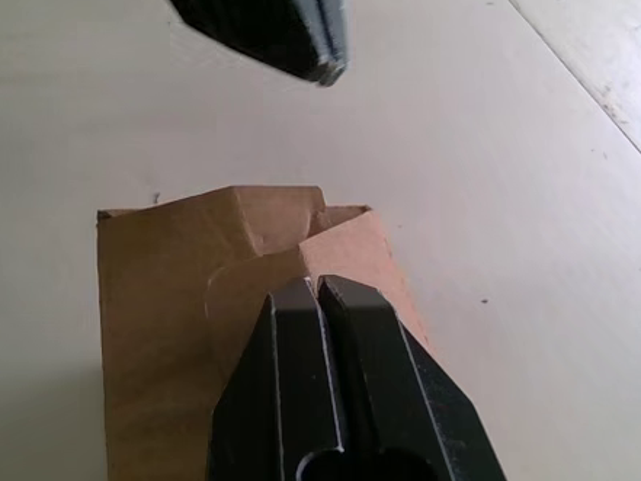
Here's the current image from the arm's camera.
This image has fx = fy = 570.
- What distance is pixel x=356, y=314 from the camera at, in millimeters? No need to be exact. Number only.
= 82
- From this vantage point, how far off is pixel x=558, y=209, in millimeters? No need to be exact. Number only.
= 240
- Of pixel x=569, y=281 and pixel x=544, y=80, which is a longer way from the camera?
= pixel x=544, y=80
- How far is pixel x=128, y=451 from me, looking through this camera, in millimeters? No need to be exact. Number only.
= 92
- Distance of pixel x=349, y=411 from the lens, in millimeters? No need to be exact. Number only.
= 66
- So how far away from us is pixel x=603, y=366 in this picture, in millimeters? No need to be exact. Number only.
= 194
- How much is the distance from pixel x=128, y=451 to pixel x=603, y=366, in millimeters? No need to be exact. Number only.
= 161
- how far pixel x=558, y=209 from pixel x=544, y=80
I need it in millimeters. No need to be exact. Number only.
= 91
